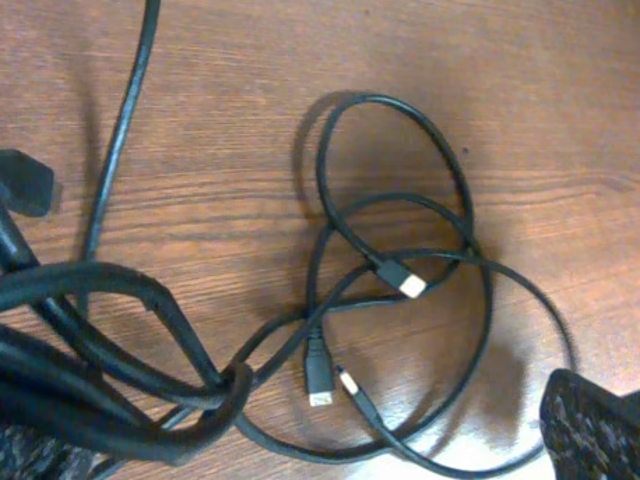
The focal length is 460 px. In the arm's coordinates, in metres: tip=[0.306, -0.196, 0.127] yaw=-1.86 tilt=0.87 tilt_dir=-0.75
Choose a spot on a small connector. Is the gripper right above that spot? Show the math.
Small connector: at (393, 271)
Going straight down, the gripper lands at: (192, 376)
Gap right in the picture ≈ 0.108 m
Gap up in the picture ≈ 0.060 m
Picture right, in the arm's axes = (cos(yaw), sin(yaw)) = (cos(-1.86), sin(-1.86)) = (-0.285, -0.958)
Picture up, in the arm's axes = (-sin(yaw), cos(yaw)) = (0.958, -0.285)
Move = gap right · picture right + gap up · picture up = 0.108 · (-0.285, -0.958) + 0.060 · (0.958, -0.285) = (0.027, -0.121) m
Target = tip + move = (0.306, -0.196) + (0.027, -0.121) = (0.333, -0.317) m
Length of the move = √(0.027² + (-0.121)²) = 0.124 m
Lined up (within 0.02 m)? 0.124 ≥ 0.02, so no
